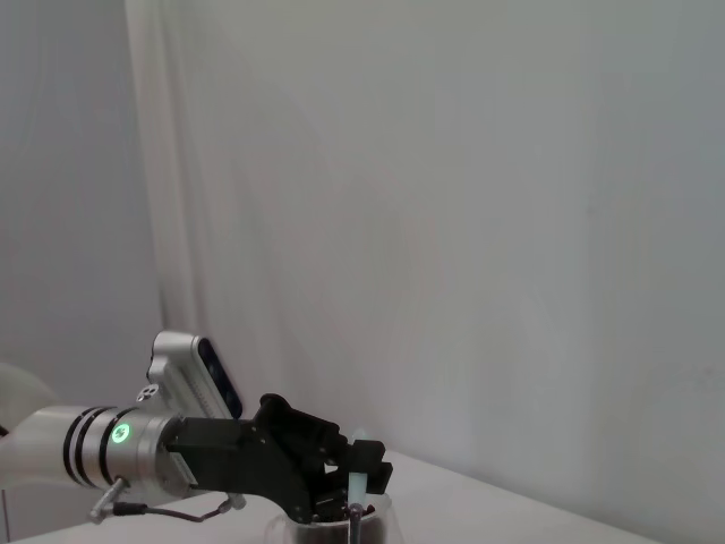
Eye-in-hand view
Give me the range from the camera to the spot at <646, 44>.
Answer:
592 mm
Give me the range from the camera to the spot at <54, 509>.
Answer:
1594 mm
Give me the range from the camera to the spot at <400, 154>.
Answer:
906 mm
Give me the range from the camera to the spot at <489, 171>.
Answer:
768 mm
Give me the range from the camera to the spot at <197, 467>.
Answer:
517 mm
